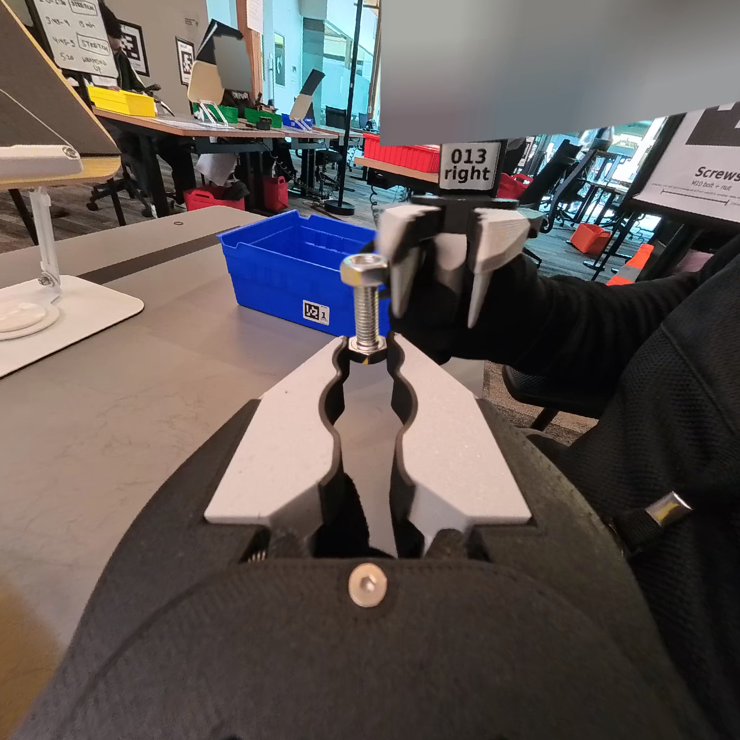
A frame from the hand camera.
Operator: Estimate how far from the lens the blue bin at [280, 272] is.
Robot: 16.2 inches from the camera.
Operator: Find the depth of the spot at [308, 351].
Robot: 16.4 inches or so.
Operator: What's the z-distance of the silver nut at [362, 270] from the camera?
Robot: It's about 4.3 inches away.
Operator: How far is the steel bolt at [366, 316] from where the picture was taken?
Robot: Depth: 4.8 inches.
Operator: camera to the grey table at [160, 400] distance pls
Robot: Its depth is about 12.4 inches.
